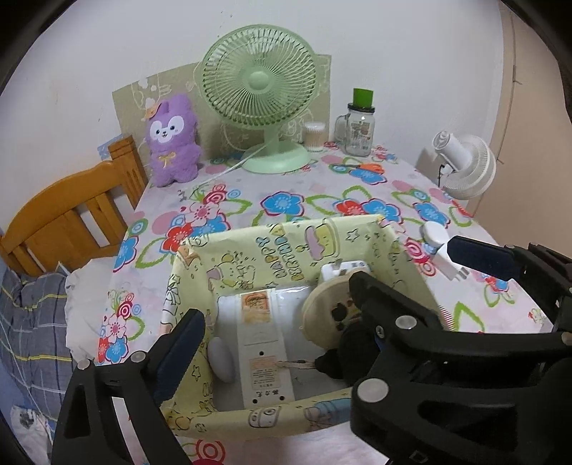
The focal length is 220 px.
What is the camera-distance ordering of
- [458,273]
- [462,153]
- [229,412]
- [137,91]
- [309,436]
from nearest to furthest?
[229,412]
[309,436]
[458,273]
[137,91]
[462,153]

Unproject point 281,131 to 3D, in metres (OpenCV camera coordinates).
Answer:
(-0.019, -0.339, 0.564)

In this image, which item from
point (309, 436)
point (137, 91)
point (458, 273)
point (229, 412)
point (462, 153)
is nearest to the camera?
point (229, 412)

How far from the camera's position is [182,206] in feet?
1.29

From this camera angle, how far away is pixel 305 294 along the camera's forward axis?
0.786 feet

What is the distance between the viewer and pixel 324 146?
1.891 feet

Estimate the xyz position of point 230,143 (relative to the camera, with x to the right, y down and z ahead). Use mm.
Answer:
(-160, -296, 544)

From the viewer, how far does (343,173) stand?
45.8 cm

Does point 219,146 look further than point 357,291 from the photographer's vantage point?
Yes

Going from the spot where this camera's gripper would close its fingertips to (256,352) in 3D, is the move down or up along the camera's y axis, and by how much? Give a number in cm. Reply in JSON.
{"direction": "down", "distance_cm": 5.7}

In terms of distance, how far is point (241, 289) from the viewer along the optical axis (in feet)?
0.76

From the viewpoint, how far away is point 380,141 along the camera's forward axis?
2.180 feet

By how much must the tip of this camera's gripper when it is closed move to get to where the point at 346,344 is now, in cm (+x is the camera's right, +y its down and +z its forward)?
(4.9, 4.4, 3.7)

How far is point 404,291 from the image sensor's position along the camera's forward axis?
0.16m

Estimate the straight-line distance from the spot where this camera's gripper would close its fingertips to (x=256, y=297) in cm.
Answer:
9.5

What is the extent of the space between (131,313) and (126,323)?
0.054 feet

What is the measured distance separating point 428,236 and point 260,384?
31.1 cm

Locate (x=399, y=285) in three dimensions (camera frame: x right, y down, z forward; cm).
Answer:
(9.5, 3.0, 17.0)

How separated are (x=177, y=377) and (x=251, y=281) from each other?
0.503ft

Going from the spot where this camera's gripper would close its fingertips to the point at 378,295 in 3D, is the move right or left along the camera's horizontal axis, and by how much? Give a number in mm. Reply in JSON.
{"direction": "right", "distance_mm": 36}

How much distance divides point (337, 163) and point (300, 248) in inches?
14.67

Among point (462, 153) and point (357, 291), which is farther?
point (462, 153)

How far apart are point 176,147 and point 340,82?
485 mm

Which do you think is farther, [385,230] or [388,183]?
[388,183]

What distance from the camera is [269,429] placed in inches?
3.32

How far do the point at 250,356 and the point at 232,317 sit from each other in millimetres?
57

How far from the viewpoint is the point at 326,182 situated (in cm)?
43.0
